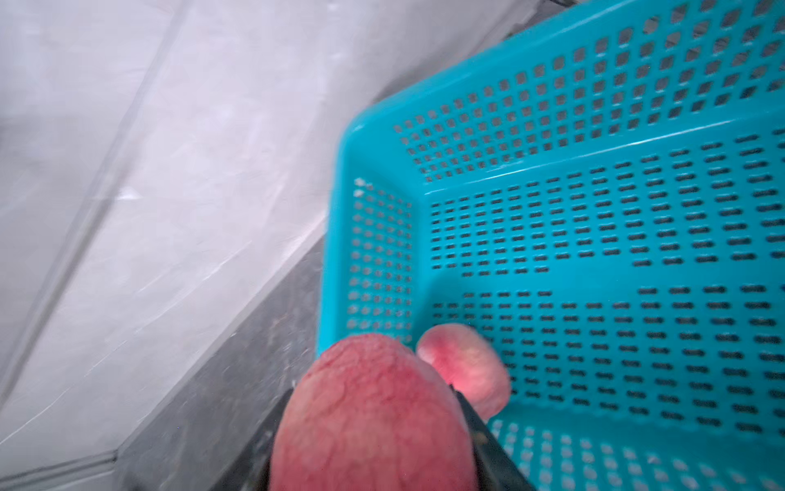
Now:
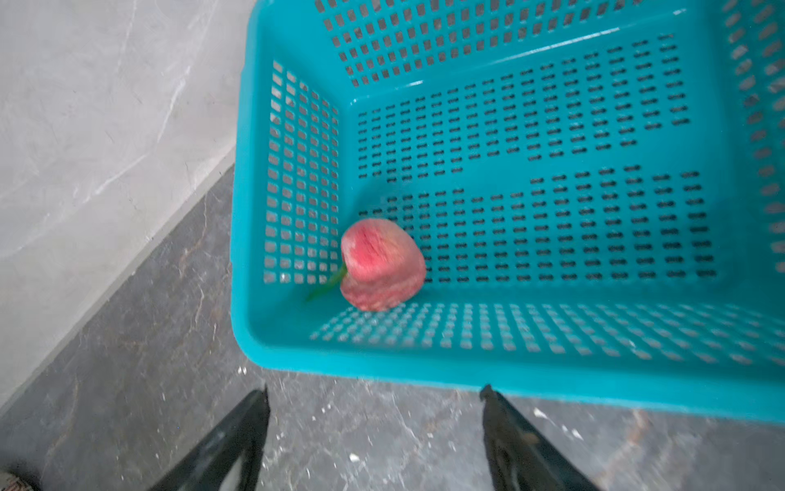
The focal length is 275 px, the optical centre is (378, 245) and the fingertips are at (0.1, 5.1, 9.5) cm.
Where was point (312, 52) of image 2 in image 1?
[389, 164]
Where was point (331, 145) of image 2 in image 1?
[405, 239]
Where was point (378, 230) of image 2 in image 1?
[457, 346]
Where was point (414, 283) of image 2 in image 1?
[498, 404]
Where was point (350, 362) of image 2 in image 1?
out of view
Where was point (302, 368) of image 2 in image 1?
out of view
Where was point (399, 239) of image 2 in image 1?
[479, 356]
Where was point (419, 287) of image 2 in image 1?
[503, 406]
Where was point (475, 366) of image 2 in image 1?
out of view
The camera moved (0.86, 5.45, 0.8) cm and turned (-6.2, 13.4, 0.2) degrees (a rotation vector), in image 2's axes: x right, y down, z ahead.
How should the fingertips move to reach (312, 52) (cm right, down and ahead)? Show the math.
Match in image 1: (389, 164)
Lens distortion: small, but non-square pixels can throw off triangulation
Depth by eye: about 23.8 cm
Right of the camera: about -5.7 cm
Down from the camera: about -15.6 cm
From the fingertips = (right, down, depth) - fingertips = (-5.7, -15.6, 23.8) - (0.1, 5.1, 9.5) = (-5.8, -20.7, 14.3) cm
Between the fingers? no
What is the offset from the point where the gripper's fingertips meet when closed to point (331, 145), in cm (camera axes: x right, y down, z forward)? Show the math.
Match in image 1: (405, 239)
Lens distortion: small, but non-square pixels can throw off triangulation
Depth by eye: about 26.8 cm
Right of the camera: about -4.5 cm
Down from the camera: about -9.1 cm
From the fingertips = (right, down, depth) - fingertips = (-4.5, -9.1, 26.8) - (0.1, 5.1, 9.5) = (-4.6, -14.2, 17.3) cm
Between the fingers? no
